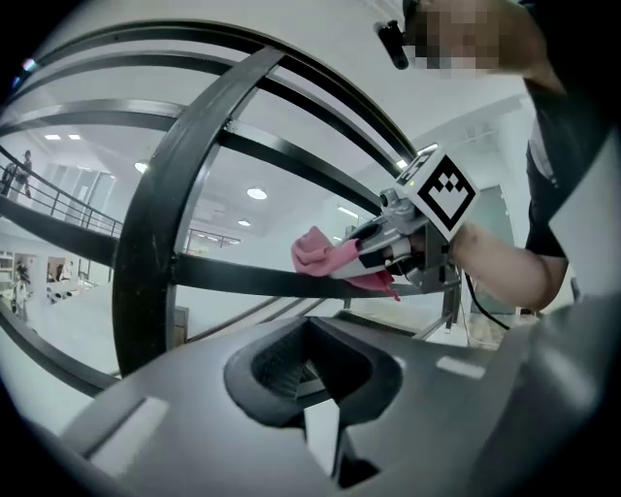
The black handrail at (x=233, y=276) — depth? [m] Reply in plain English.
The picture puts the black handrail at (x=233, y=276) at a depth of 0.138 metres.
What's the camera depth reading for the spot at (x=190, y=276)? [m] Reply in plain English.
The distance between the lens and the spot at (x=190, y=276) is 0.116 metres.
what is distance between the black handrail at (x=233, y=276) and the spot at (x=355, y=238)
[m] Reply in plain English.
Measured in 3D, the distance from the black handrail at (x=233, y=276) to the spot at (x=355, y=238) is 0.160 metres.
please estimate depth for the spot at (x=185, y=175)
[m] Reply in plain English.
Looking through the camera, the spot at (x=185, y=175) is about 0.108 metres away.
What's the distance from my viewpoint to the spot at (x=355, y=238)? [m] Reply in plain English.
Looking through the camera, the spot at (x=355, y=238) is about 0.198 metres away.
From the camera, how far is the spot at (x=239, y=130)? [m] Reply in plain English.
The distance between the lens and the spot at (x=239, y=130) is 0.144 metres.
How far from the camera would you say the spot at (x=404, y=186) is? [m] Reply in plain English.
In this image, the depth of the spot at (x=404, y=186) is roughly 0.121 metres.
I need to know if the spot at (x=241, y=253) is closer than 2 metres to the camera. Yes or no?
Yes
